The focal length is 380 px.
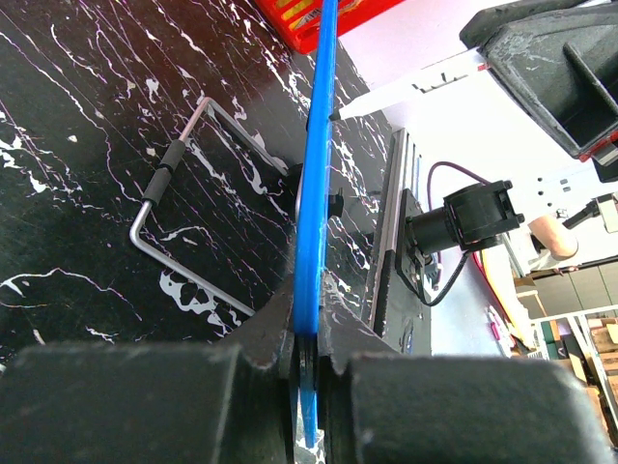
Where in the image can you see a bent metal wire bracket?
(166, 171)

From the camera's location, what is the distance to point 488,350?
0.75m

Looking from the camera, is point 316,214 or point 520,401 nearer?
point 520,401

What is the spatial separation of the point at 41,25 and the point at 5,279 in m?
0.15

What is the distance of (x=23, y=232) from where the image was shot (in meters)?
0.17

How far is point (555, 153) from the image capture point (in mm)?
807

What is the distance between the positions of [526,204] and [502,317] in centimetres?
58.3

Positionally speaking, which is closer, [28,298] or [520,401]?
[520,401]

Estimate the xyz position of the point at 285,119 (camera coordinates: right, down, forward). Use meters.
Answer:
(-0.027, -0.126, 0.408)

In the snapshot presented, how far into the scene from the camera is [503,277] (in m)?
1.03

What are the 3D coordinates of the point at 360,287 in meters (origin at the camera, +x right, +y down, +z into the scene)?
(0.056, 0.058, 0.421)

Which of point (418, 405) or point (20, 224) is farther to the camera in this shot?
point (20, 224)

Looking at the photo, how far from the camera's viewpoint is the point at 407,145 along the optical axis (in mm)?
748

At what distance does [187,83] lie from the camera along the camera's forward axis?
301mm

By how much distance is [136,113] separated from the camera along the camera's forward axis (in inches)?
9.86

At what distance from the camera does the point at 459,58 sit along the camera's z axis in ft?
0.52

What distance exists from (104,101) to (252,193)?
0.13 m

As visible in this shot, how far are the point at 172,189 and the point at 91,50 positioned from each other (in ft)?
0.33
